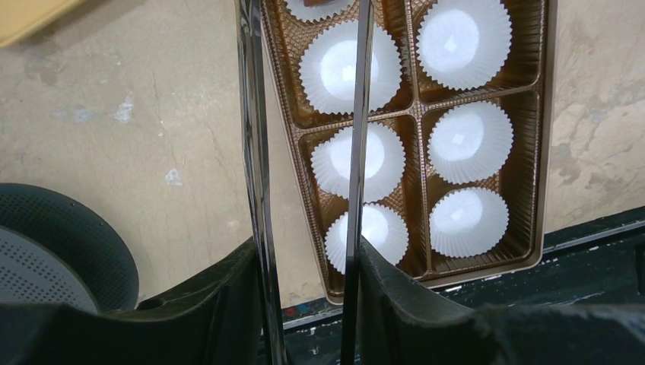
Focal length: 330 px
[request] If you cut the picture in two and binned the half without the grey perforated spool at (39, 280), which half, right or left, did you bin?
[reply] right
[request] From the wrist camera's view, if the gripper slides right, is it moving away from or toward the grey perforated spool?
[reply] away from
